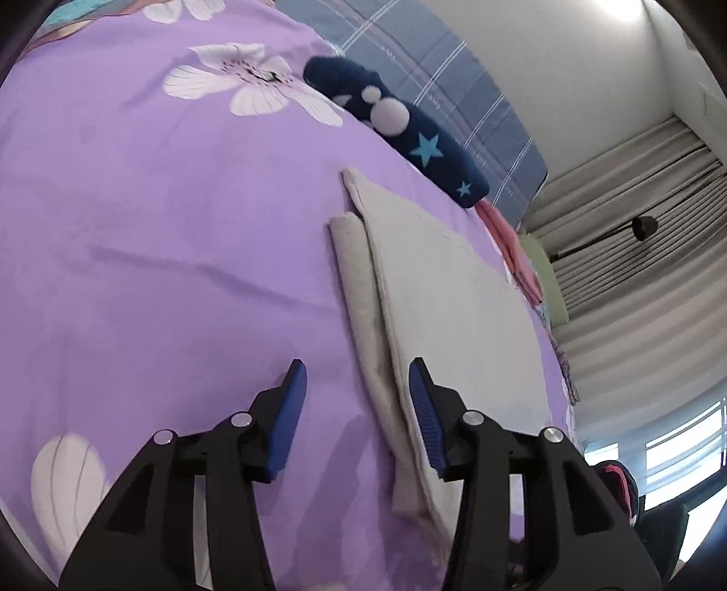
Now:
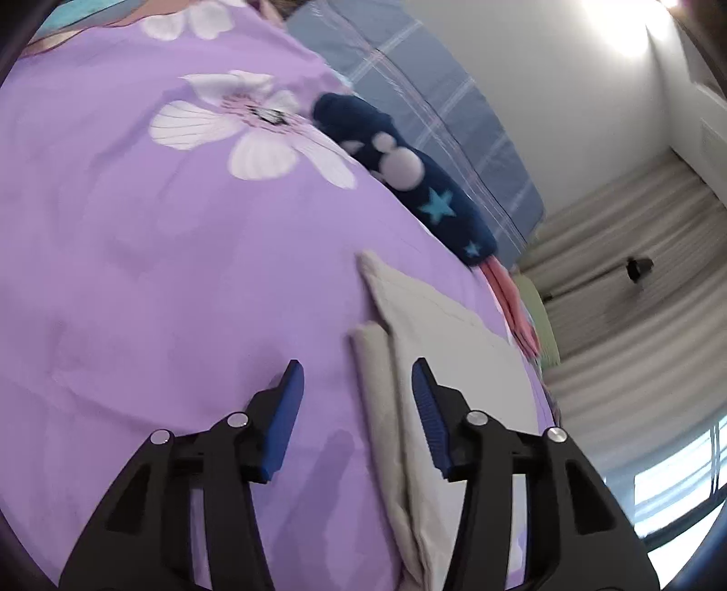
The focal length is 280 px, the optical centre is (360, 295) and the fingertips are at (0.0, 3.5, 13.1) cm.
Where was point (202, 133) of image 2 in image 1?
[206, 88]
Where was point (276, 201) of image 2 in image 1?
[270, 128]
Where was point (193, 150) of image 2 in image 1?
[199, 99]
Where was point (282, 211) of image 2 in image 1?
[274, 135]
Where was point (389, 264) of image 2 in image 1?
[372, 181]
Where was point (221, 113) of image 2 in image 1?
[222, 74]
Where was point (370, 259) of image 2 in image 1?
[351, 172]
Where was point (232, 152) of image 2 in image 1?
[232, 99]
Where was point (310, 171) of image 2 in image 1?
[299, 111]
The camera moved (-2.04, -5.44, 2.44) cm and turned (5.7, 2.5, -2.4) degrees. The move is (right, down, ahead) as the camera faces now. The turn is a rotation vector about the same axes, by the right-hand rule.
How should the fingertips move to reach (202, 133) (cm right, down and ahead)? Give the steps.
In image 1: (206, 88)
Lens distortion: too large to triangulate
Depth by eye ≈ 15.7 cm
Right of the camera ≈ -11.7 cm
Down from the camera ≈ -11.9 cm
Offset = (right, down, depth) - fingertips = (-11.7, -11.9, 15.7) - (0.0, 3.5, 13.1) = (-11.7, -15.4, 2.6) cm
Between the fingers? no
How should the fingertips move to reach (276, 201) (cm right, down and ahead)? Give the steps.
In image 1: (270, 128)
Lens distortion: too large to triangulate
Depth by eye ≈ 17.1 cm
Right of the camera ≈ -5.5 cm
Down from the camera ≈ -6.2 cm
Offset = (right, down, depth) - fingertips = (-5.5, -6.2, 17.1) - (0.0, 3.5, 13.1) = (-5.5, -9.7, 4.0) cm
Between the fingers? no
